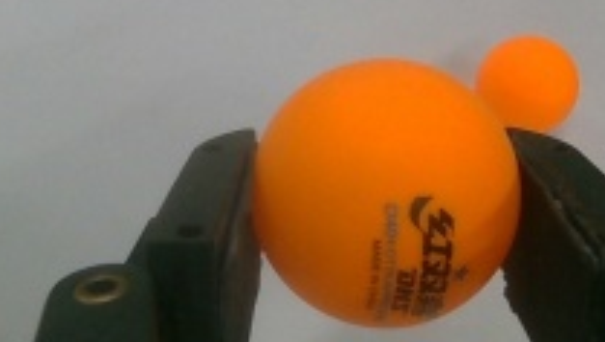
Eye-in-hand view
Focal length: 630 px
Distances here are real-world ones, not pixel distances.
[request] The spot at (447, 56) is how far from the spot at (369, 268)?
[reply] Roughly 22.4 centimetres
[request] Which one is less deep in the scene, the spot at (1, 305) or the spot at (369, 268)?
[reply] The spot at (369, 268)
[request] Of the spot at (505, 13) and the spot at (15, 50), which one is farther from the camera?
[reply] The spot at (505, 13)
